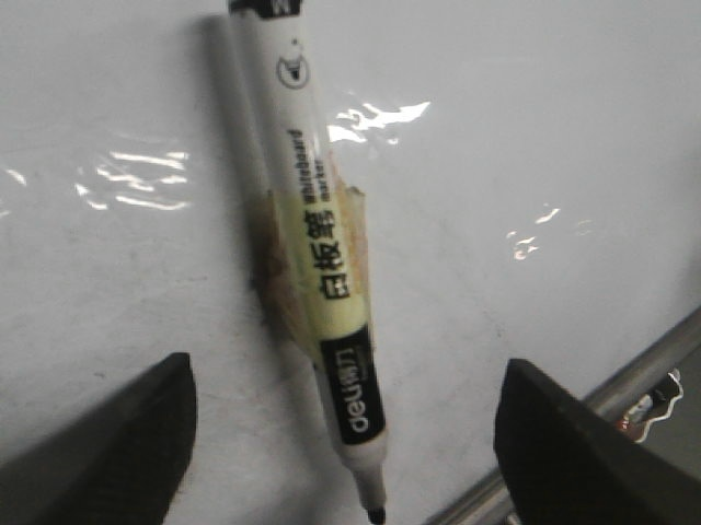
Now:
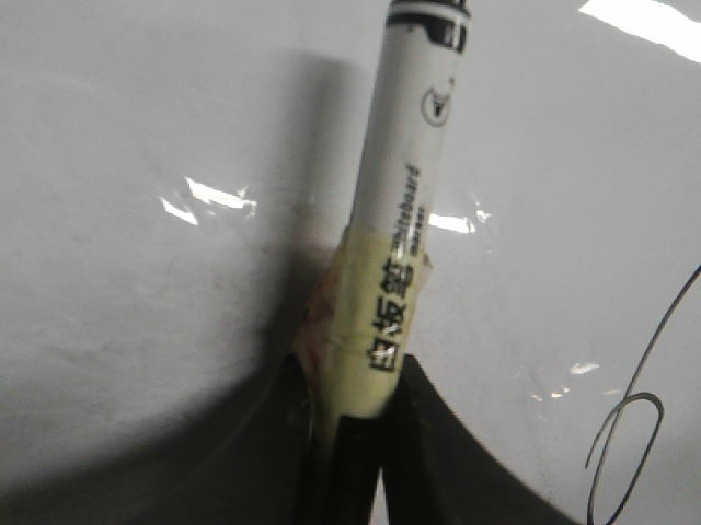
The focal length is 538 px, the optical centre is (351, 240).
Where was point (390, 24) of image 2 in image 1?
moved
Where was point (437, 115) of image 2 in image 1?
moved
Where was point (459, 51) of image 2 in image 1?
moved
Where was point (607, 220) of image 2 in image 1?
[478, 43]
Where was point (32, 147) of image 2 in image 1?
out of view
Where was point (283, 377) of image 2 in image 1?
on the gripper
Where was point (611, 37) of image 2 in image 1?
out of view
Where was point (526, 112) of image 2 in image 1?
out of view
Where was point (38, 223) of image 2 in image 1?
out of view
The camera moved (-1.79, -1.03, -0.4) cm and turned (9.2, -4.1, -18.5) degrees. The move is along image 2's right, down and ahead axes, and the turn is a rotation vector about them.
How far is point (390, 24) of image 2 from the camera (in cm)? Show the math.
Same point in image 1: it moved, so can't triangulate
Estimated depth ≈ 8.8 cm
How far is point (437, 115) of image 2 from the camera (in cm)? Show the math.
Same point in image 1: it moved, so can't triangulate
Estimated depth ≈ 8.6 cm
